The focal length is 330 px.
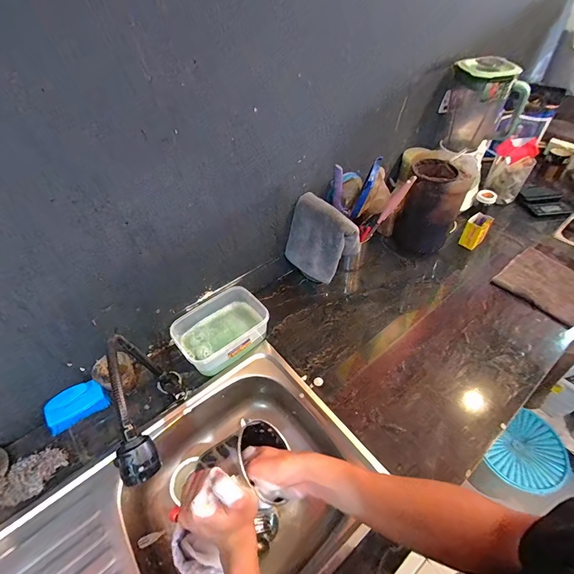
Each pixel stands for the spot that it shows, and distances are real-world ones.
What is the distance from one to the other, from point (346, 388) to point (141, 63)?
0.659 meters

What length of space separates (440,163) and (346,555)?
83.3cm

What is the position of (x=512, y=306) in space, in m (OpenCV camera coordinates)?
(0.566, 0.049, 0.822)

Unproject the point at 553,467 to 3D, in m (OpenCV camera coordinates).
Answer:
(0.921, 0.625, 1.131)

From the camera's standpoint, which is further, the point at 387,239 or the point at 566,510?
the point at 387,239

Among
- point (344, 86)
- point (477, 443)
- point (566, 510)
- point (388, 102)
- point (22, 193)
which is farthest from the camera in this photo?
point (388, 102)

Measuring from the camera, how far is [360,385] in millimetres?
698

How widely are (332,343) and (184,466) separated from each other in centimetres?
40.3

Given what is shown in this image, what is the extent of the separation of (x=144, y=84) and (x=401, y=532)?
65.7 cm

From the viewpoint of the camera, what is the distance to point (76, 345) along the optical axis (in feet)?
2.082

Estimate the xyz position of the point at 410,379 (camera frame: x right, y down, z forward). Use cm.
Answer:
(26.6, 19.9, 70.4)

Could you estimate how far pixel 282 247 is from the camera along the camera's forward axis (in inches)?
33.45

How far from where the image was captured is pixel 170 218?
1.969 ft

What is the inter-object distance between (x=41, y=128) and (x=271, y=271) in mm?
578

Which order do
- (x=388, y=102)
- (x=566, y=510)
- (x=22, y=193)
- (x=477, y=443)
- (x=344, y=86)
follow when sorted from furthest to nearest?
(x=388, y=102) → (x=344, y=86) → (x=477, y=443) → (x=22, y=193) → (x=566, y=510)

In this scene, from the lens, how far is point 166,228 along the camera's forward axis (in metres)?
0.605

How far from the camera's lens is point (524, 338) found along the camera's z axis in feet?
2.511

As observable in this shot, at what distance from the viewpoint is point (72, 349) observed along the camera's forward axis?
0.634 m

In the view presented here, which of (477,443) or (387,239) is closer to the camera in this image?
(477,443)

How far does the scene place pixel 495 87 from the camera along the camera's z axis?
804 millimetres

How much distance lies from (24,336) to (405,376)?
28.75 inches

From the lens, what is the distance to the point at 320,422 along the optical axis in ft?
2.153

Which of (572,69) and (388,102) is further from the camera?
(572,69)
